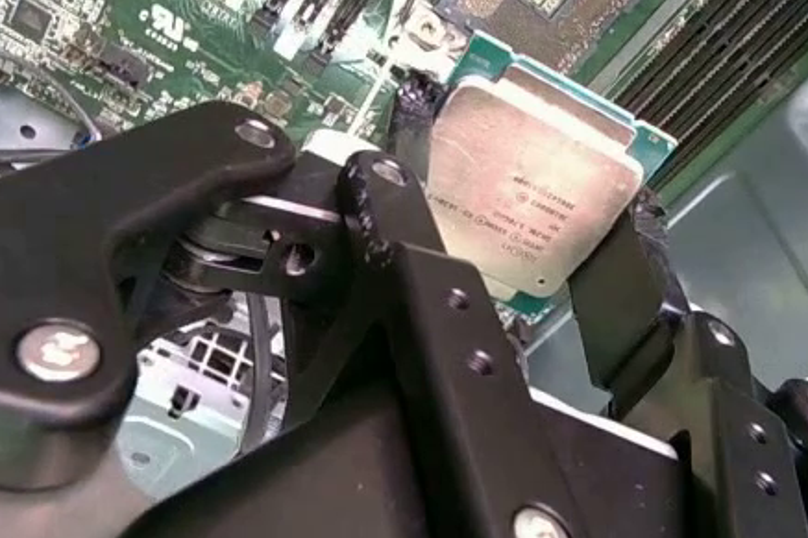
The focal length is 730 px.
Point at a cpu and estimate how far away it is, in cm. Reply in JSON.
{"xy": [535, 185], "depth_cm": 14.4}
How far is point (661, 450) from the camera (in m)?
0.095
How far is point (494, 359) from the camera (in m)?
0.081
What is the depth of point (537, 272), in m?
0.157
